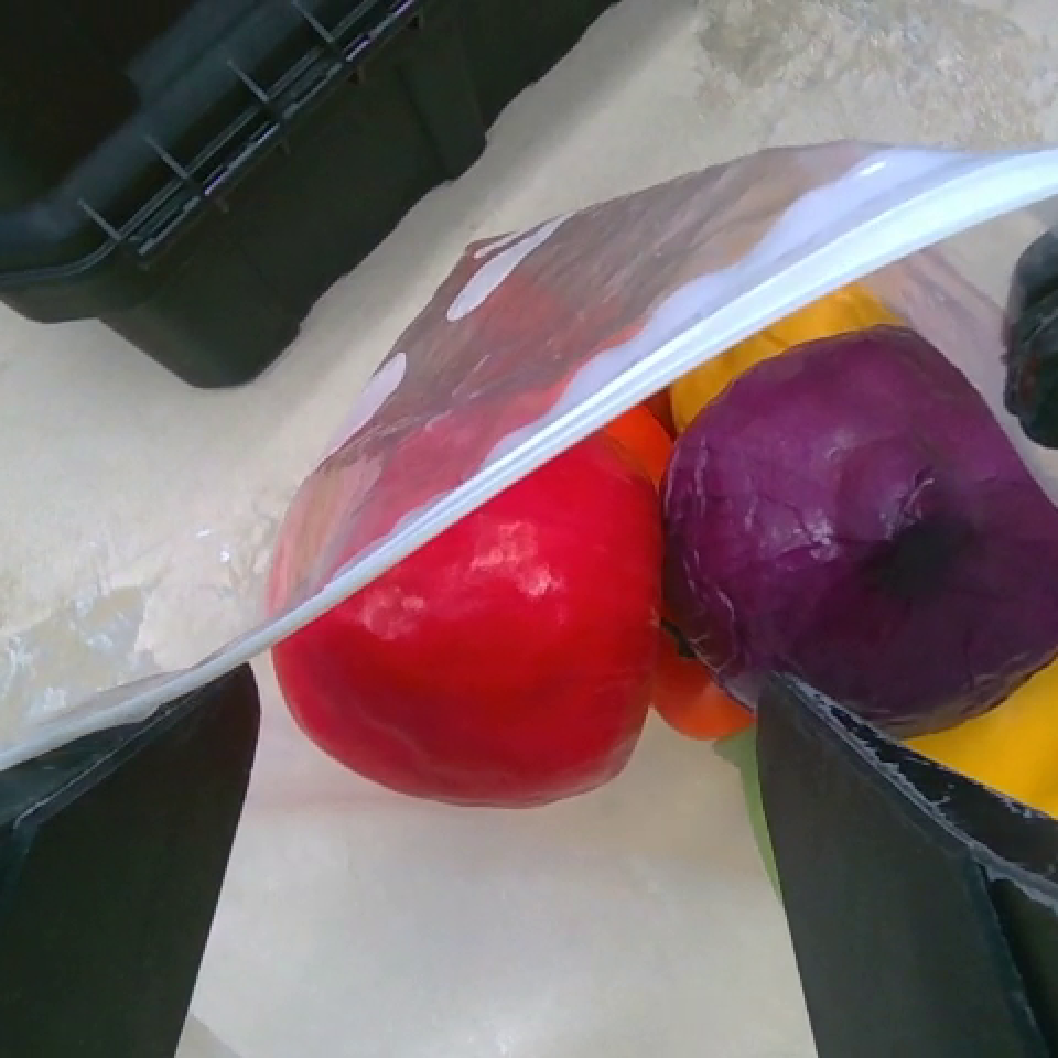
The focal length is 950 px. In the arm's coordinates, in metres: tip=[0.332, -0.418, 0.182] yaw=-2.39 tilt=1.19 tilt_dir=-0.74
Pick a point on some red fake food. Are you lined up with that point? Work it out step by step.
Red fake food: at (470, 677)
Going straight down, the gripper lands at: (506, 693)
Error right in the image ≈ -0.005 m
Error up in the image ≈ 0.002 m
Image right, in the arm's axes = (cos(yaw), sin(yaw)) = (cos(-2.39), sin(-2.39)) = (-0.731, -0.683)
Image up, in the arm's axes = (-sin(yaw), cos(yaw)) = (0.683, -0.731)
Move = error right * image right + error up * image up = -0.005 * (-0.731, -0.683) + 0.002 * (0.683, -0.731) = (0.005, 0.002) m
Target = tip + move = (0.332, -0.418) + (0.005, 0.002) = (0.337, -0.416) m
Length of the move = sqrt(0.005^2 + 0.002^2) = 0.005 m
Lined up (within 0.02 m)? 0.005 < 0.02, so yes
